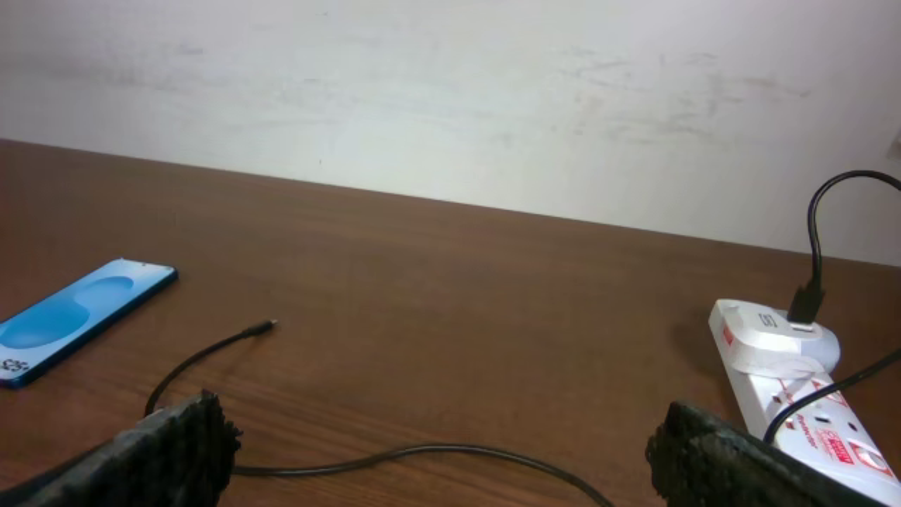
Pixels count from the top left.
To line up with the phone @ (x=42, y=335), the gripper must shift left.
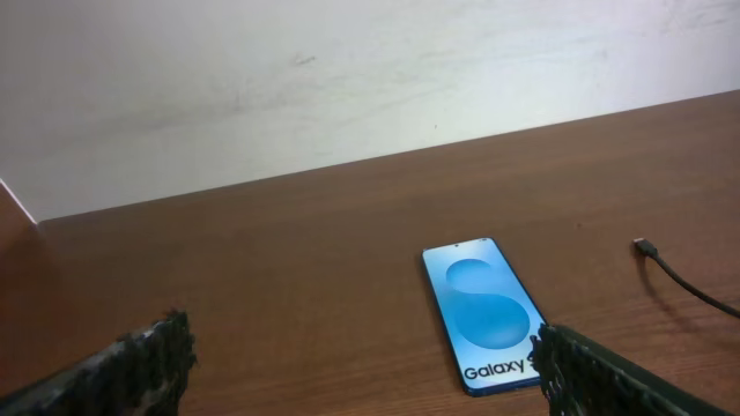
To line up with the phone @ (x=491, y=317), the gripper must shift right.
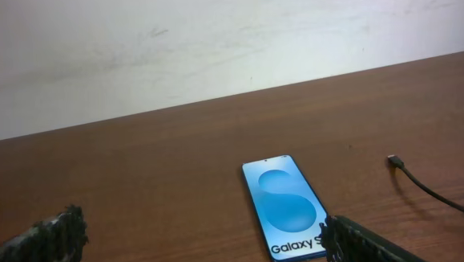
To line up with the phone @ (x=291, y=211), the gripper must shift right.
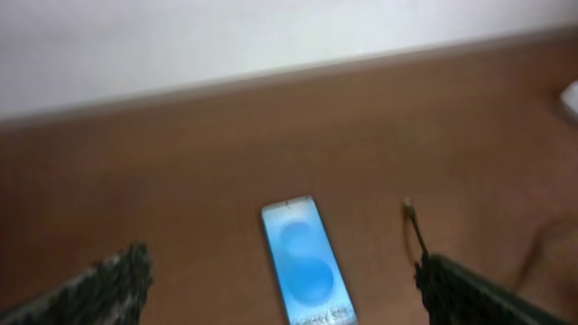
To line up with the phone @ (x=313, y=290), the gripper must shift right.
